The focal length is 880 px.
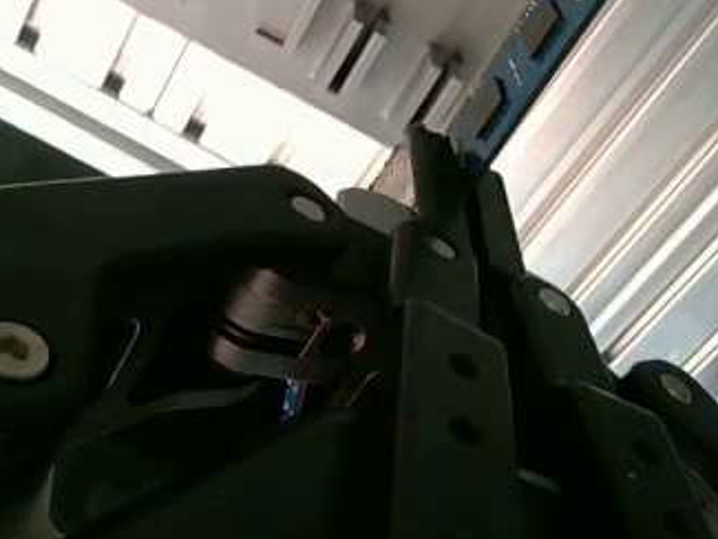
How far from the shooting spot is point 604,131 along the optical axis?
1.264ft

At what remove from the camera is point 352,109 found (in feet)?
1.243

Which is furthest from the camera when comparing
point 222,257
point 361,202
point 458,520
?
point 361,202

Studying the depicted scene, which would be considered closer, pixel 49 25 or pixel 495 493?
pixel 495 493

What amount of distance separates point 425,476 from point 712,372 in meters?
0.410

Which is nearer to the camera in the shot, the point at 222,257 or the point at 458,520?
the point at 458,520

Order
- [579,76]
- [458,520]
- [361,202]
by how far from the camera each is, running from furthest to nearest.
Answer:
[579,76] → [361,202] → [458,520]

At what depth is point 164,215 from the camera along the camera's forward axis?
0.336ft

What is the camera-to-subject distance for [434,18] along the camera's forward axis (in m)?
0.357

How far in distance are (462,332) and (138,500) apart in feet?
0.149

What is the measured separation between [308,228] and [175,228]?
1.9 cm

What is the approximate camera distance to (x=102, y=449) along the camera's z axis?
3.74 inches

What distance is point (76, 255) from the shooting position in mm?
90

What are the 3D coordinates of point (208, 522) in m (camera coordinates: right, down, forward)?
(-0.012, 0.021, 0.072)

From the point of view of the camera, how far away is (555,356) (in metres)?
0.117

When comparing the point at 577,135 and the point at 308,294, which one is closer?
the point at 308,294

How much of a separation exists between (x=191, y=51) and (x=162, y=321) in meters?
0.293

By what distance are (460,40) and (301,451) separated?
0.996 ft

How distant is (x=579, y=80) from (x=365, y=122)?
0.309 feet

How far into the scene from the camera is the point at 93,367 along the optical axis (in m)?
0.079

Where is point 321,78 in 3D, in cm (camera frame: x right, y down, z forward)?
(-1.5, -7.7, 35.2)

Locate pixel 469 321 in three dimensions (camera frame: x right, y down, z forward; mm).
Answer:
(14, 7, 114)

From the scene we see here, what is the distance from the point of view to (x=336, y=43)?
350mm
